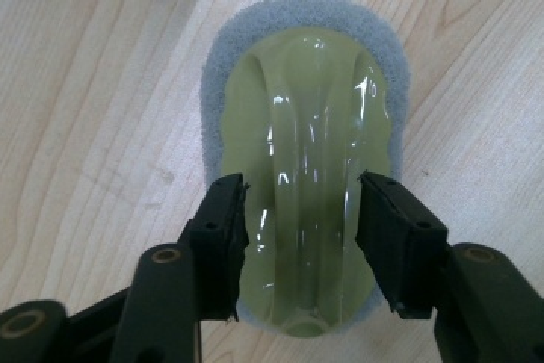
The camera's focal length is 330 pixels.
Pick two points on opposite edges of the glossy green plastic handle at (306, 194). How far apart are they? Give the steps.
Real size ≈ 9.8 cm
Edges: (306, 27), (306, 336)
Size in the image = 336 − 27 = 309 px
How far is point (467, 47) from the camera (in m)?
0.136
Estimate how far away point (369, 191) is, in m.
0.092
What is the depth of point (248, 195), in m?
0.110
